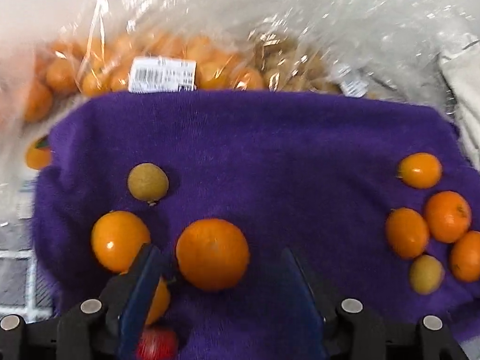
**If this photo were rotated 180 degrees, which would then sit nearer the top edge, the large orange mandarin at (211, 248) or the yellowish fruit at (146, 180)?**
the large orange mandarin

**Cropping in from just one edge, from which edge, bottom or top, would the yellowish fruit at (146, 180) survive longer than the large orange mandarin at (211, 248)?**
bottom

